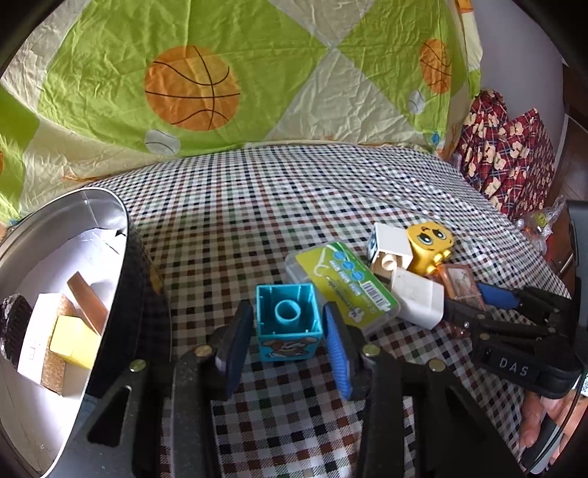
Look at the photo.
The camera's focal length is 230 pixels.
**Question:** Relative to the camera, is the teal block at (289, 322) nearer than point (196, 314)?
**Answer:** Yes.

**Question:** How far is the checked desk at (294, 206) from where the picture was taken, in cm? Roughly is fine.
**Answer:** 25

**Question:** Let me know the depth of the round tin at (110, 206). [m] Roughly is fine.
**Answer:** 0.16

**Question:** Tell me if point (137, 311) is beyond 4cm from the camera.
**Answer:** Yes.

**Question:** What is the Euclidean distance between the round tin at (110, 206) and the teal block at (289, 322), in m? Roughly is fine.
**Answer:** 0.19

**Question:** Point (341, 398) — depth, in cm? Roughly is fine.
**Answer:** 11

